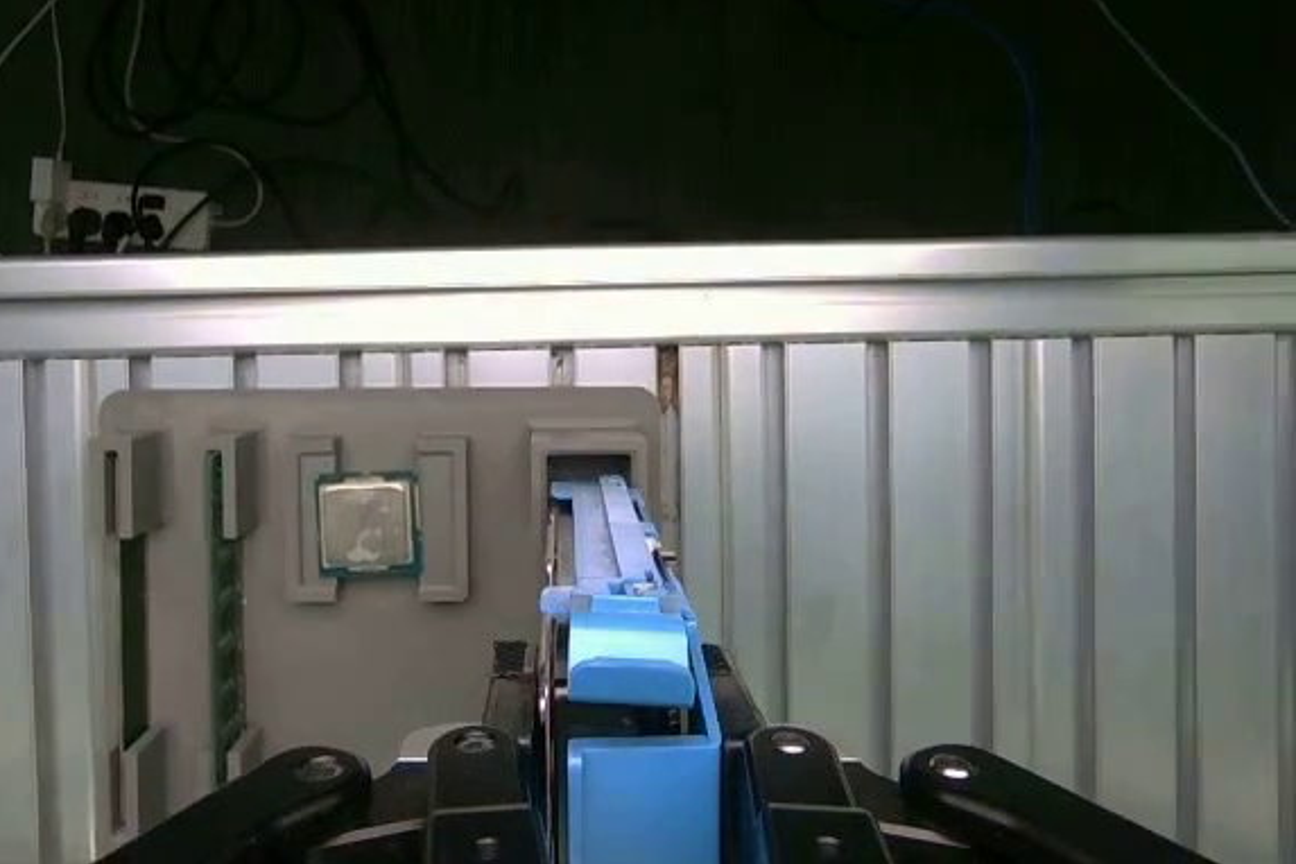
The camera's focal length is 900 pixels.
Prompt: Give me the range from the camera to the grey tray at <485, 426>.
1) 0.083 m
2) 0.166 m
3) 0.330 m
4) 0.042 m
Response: 3)

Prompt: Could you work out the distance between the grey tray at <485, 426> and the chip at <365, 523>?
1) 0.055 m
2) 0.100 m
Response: 1)

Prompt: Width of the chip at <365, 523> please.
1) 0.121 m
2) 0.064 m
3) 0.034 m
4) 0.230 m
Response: 3)

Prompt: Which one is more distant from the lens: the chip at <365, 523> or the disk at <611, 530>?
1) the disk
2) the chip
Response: 2)

